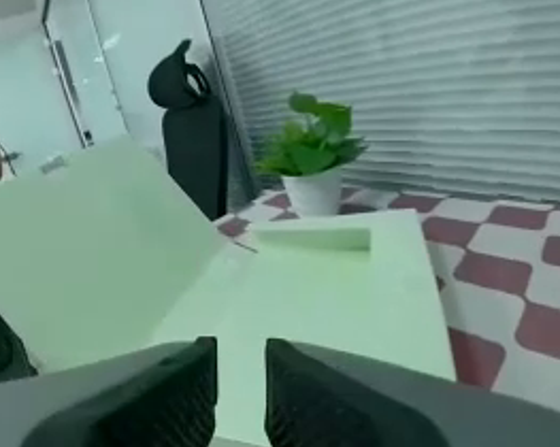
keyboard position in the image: Keyboard not visible
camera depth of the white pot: 54.1 centimetres
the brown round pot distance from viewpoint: Not in frame
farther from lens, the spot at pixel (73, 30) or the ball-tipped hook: No ball-tipped hook visible
